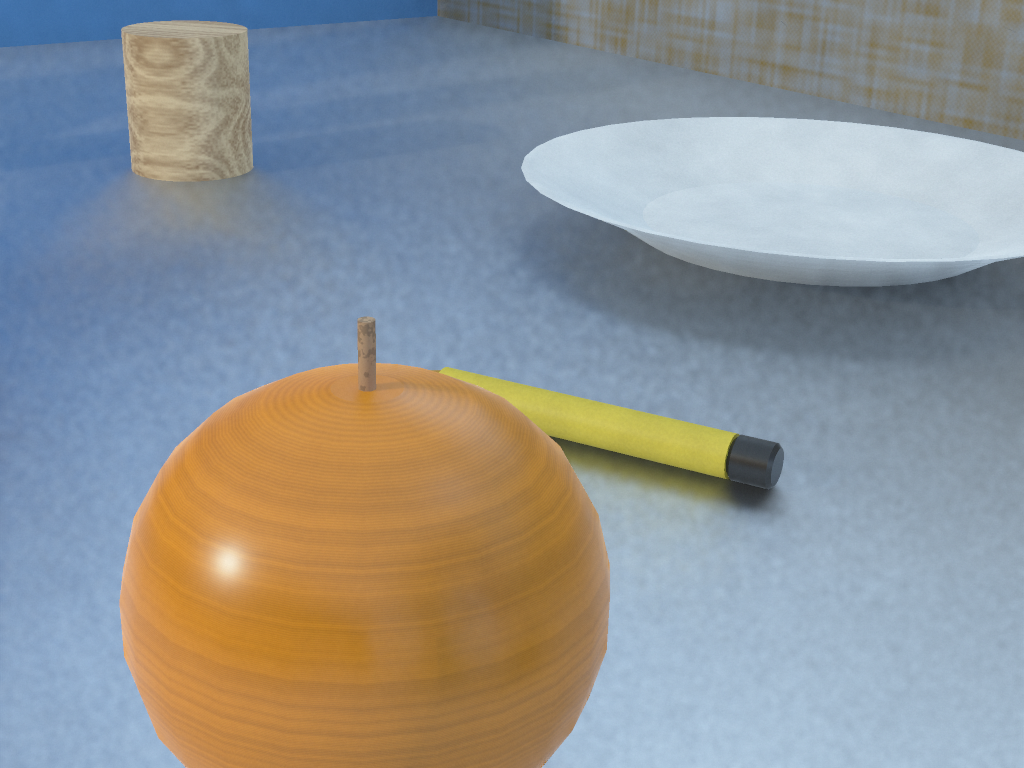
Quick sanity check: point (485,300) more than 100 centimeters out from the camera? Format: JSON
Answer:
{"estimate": false}
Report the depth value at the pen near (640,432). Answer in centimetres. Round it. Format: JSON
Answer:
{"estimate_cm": 33}
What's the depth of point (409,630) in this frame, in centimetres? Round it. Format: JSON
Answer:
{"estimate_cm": 17}
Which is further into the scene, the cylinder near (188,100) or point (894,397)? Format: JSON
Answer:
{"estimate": "cylinder near (188,100)"}
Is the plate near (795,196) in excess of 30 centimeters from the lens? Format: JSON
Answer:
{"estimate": true}
